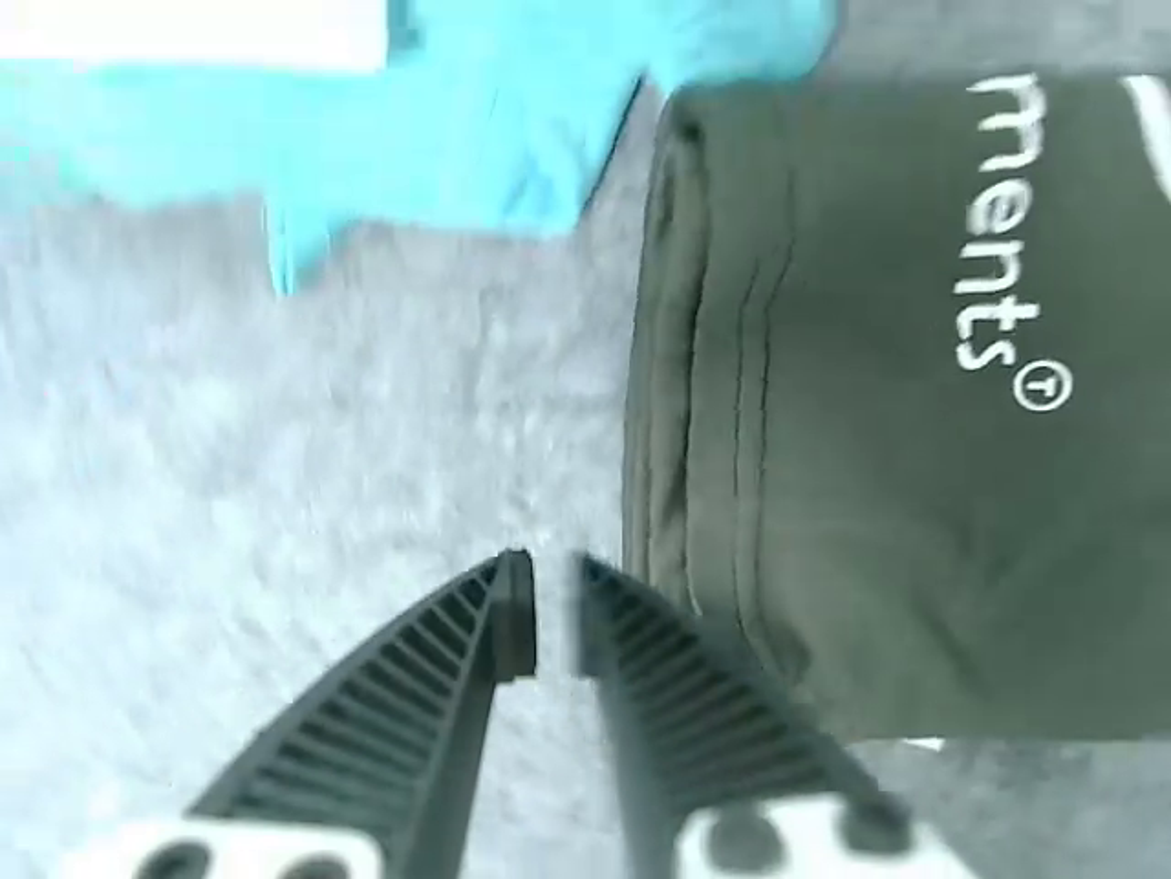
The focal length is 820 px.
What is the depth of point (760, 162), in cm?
18.4
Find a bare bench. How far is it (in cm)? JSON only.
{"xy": [222, 460], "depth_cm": 21.0}
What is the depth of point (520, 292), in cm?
20.1
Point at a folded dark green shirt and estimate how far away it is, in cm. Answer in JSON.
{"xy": [879, 367], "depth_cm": 19.7}
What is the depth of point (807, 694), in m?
0.207
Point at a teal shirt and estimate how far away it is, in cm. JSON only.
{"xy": [515, 110], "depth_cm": 18.0}
